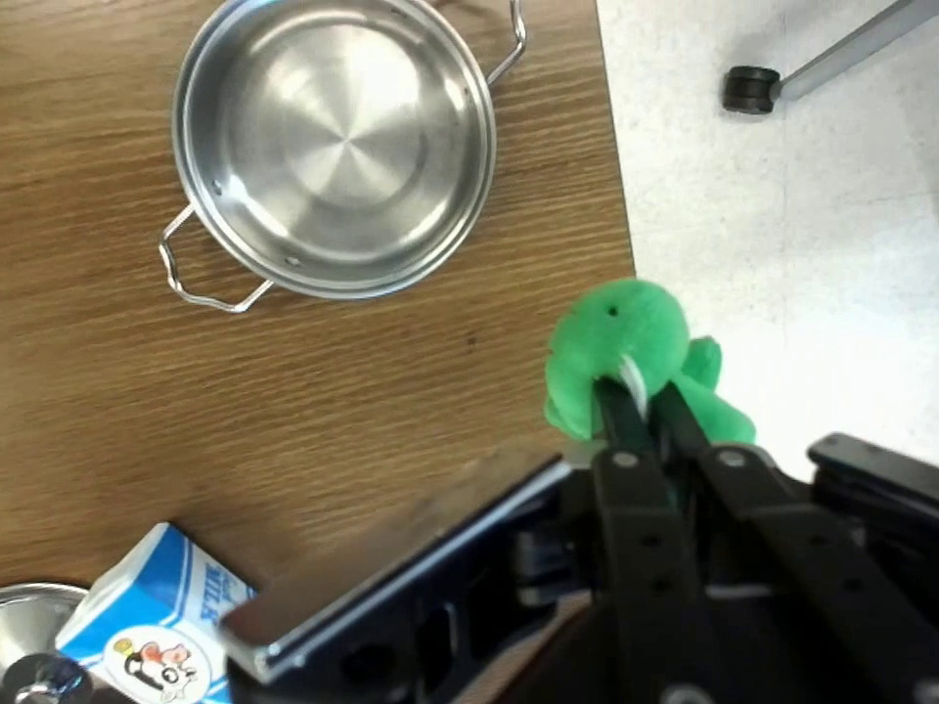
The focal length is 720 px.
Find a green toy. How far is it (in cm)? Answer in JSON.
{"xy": [624, 327], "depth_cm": 16.8}
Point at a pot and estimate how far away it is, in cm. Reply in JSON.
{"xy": [338, 156], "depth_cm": 24.9}
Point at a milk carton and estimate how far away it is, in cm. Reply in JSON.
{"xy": [167, 611], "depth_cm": 25.0}
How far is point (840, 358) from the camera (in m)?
1.049
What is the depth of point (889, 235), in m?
1.004
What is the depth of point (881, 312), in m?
1.035
